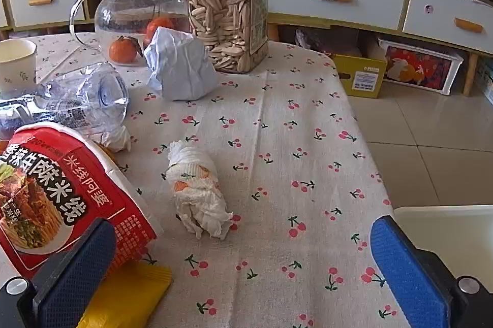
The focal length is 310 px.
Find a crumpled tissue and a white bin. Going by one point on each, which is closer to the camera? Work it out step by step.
Crumpled tissue: at (197, 194), depth ≈ 20.4 cm
White bin: at (474, 250), depth ≈ 30.8 cm
Depths: 20.4 < 30.8
Answer: crumpled tissue
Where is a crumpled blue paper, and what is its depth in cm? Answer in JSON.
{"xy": [179, 62], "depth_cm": 30.2}
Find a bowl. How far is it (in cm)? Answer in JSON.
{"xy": [62, 204], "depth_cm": 14.8}
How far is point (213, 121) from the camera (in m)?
0.308
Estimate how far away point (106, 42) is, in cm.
38.4
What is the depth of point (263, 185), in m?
0.245
